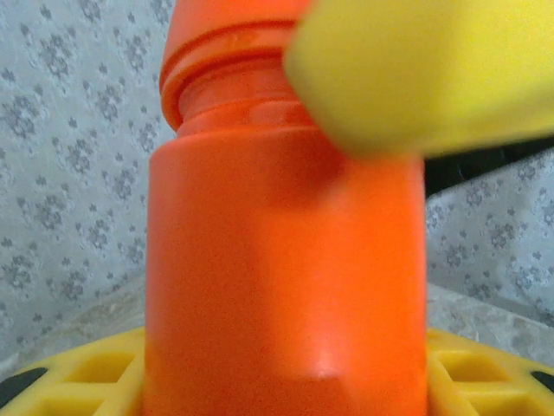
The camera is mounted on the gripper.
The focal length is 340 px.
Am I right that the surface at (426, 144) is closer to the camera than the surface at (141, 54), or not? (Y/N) Y.
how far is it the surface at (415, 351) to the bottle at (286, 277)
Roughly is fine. Between the surface at (415, 351) and the bottle at (286, 277), the distance is 26 mm.
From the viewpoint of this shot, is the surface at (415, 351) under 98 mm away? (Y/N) Y.
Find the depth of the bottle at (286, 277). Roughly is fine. The range from the camera to the bottle at (286, 277) is 47 mm.
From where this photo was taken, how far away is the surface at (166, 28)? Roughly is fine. In camera coordinates, the surface at (166, 28) has a depth of 542 mm.
